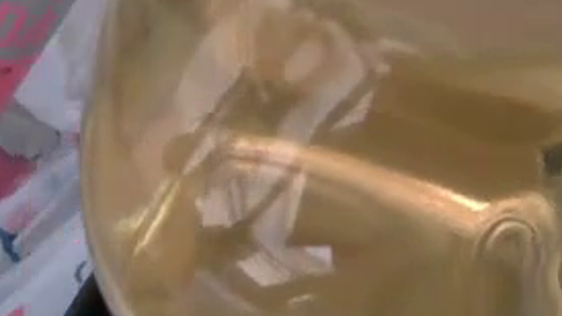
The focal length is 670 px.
From the lens, the point at column 42, row 33 is about 0.212 metres away.
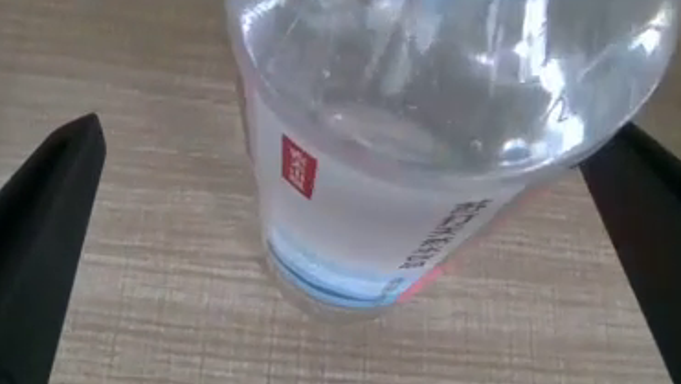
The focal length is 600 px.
From the lens, the point at column 245, row 362 is about 0.197 metres away.
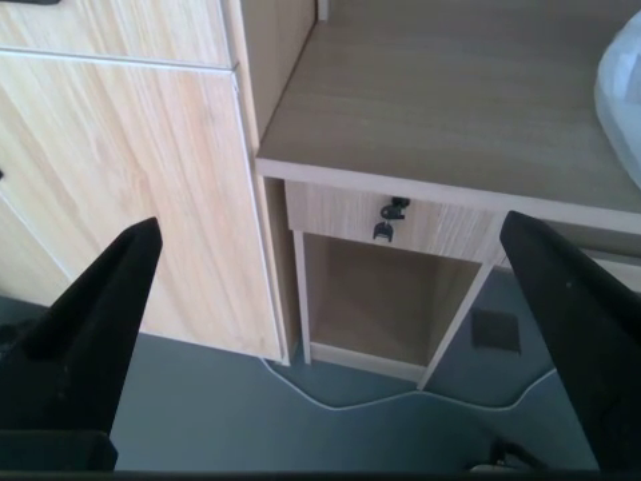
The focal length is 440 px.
From the lens, the point at column 210, row 181 is about 0.555 metres away.
